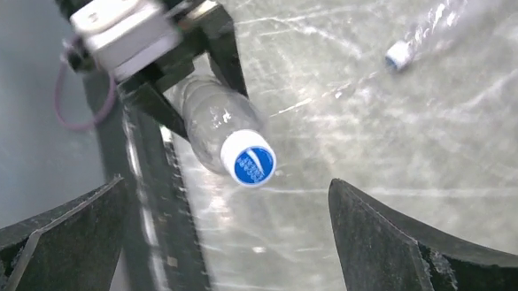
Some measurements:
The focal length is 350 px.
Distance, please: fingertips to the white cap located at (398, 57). Looks like 411 mm.
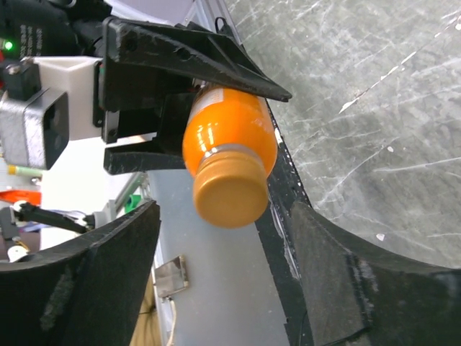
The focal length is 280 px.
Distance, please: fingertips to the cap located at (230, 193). Looks like 12 mm.
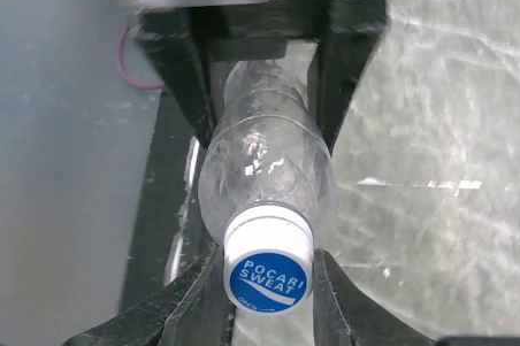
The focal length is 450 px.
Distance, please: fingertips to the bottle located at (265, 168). Looks like 39 mm.
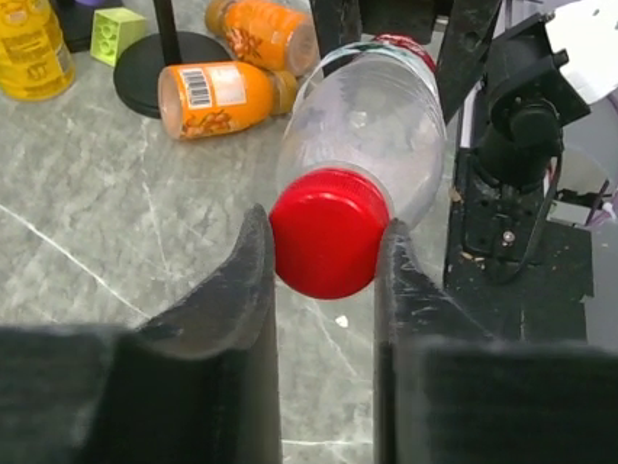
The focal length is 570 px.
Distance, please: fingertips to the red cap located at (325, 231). Looks like 12 mm.
